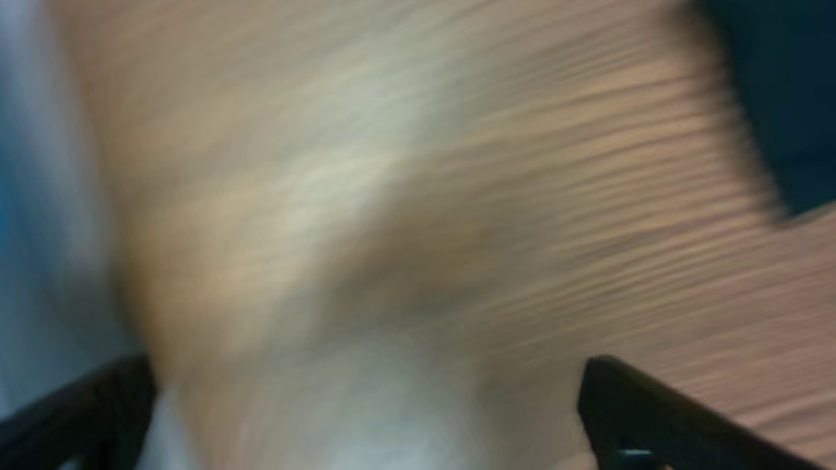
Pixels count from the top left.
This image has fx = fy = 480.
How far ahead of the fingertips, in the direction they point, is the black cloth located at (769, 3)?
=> 15.7 centimeters.
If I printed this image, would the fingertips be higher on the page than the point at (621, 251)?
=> No.
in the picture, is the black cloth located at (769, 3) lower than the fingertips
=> No.
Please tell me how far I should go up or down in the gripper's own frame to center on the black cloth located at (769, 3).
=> Up: 6.5 centimeters.
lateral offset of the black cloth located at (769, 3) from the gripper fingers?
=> Right: 17.8 centimeters.
